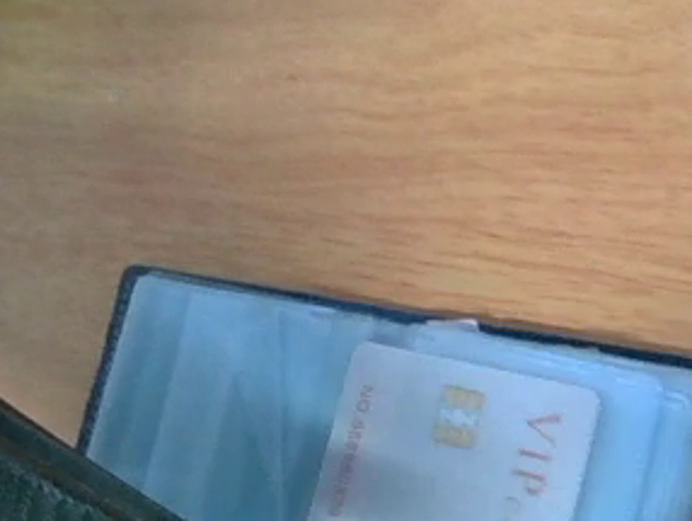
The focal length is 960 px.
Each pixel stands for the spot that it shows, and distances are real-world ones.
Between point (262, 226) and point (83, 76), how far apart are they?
0.081 metres

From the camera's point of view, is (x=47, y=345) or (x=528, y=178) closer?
(x=528, y=178)

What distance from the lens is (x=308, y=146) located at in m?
0.232

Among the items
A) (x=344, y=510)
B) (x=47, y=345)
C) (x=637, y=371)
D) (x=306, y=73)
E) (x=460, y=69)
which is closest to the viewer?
(x=637, y=371)

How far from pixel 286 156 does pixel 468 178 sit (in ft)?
0.161

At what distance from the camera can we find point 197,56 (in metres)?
0.258

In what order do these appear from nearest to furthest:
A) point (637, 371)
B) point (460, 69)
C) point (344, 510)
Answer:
point (637, 371), point (344, 510), point (460, 69)

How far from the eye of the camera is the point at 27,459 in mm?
134

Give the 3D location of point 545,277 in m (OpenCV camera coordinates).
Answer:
(0.041, 0.003, 0.192)

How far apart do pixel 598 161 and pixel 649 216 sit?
0.017m

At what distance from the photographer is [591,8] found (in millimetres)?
202

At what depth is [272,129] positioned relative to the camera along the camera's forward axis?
23.9cm

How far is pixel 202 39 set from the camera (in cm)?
25.8

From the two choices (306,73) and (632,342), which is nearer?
(632,342)

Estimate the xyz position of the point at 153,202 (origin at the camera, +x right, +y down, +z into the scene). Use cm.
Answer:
(-4.8, -1.4, 25.2)

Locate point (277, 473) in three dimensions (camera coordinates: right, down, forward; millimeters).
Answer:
(-14, 45, 202)

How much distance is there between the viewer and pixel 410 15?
226 mm

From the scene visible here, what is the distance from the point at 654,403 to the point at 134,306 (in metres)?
0.127

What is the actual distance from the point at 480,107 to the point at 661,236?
0.052 m

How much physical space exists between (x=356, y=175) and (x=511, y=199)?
39mm

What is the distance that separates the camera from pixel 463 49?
8.52 inches

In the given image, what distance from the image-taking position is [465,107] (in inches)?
8.34

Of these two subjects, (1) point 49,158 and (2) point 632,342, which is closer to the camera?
(2) point 632,342
